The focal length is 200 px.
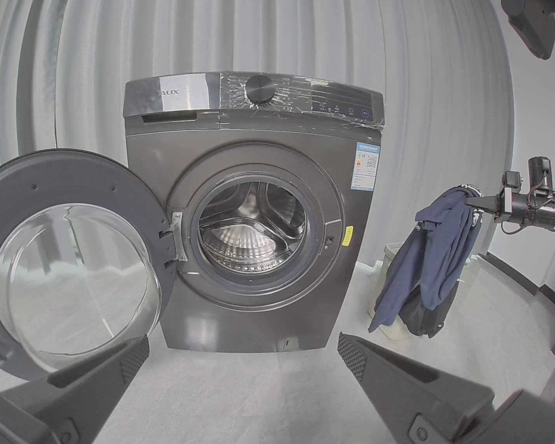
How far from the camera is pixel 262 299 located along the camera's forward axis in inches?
21.98

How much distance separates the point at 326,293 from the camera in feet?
1.915

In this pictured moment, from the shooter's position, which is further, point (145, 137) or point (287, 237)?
point (287, 237)

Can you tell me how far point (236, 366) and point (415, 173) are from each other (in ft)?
4.614

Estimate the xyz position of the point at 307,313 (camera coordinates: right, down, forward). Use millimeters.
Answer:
(101, 285, 601)

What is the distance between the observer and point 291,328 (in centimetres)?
61.3

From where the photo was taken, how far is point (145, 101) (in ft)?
1.077

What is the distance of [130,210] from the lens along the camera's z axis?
30.6cm

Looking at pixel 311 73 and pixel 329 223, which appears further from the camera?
pixel 311 73

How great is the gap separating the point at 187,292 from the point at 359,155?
56.6 centimetres

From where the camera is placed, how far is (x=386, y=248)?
0.821 m

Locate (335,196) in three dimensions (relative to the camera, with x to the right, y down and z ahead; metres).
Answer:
(0.140, -0.061, 0.491)

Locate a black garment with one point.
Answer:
(422, 315)

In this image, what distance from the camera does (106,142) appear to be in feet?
2.466

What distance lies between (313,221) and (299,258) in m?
0.122

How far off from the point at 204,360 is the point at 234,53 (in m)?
1.310

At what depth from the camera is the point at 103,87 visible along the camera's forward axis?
0.650 m
